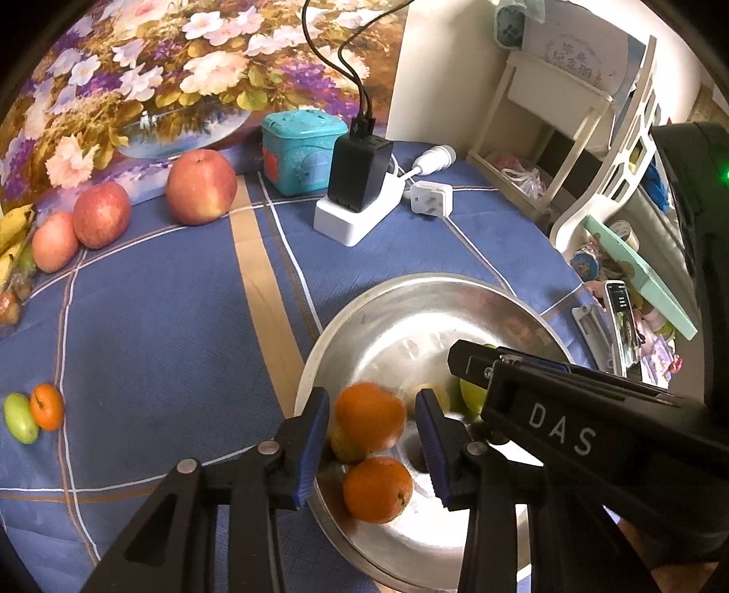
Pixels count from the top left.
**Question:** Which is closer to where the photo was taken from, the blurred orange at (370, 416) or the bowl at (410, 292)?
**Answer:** blurred orange

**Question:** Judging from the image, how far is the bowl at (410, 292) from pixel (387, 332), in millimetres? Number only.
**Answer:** 35

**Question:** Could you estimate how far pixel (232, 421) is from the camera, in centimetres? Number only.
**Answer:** 15.3

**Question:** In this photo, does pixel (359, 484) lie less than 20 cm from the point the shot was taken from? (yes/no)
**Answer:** Yes

